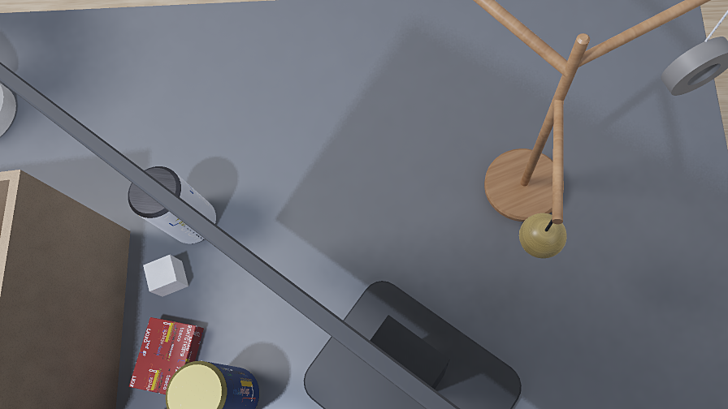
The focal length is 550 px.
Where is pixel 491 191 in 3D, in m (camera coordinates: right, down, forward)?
(0.166, -0.017, 0.717)

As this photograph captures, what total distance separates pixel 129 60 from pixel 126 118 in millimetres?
104

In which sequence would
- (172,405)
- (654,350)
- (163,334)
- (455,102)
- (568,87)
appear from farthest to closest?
(455,102) > (163,334) > (654,350) > (172,405) > (568,87)

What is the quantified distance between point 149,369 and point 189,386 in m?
0.136

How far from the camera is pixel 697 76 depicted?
56.0 centimetres

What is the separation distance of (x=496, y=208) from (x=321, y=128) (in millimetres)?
272

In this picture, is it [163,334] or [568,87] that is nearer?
[568,87]

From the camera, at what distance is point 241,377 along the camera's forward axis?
24.83 inches

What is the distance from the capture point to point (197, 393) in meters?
0.568

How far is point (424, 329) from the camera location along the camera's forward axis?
672mm

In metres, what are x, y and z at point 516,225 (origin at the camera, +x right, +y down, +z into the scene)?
(0.196, 0.027, 0.712)

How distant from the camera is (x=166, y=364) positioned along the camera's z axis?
0.678m

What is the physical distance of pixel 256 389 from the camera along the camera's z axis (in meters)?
0.666

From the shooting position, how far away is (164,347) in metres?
0.686

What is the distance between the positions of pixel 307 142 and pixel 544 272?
0.366 m

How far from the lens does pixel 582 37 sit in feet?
1.411

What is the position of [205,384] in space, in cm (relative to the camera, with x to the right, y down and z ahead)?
(-16.3, 18.6, 57.0)

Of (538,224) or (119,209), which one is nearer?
(538,224)

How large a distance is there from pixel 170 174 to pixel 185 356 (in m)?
0.224

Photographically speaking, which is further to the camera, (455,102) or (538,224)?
(455,102)

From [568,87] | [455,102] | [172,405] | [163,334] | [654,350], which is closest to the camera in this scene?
[568,87]

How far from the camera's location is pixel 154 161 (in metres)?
0.808

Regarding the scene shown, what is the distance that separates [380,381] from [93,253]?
1.263 feet
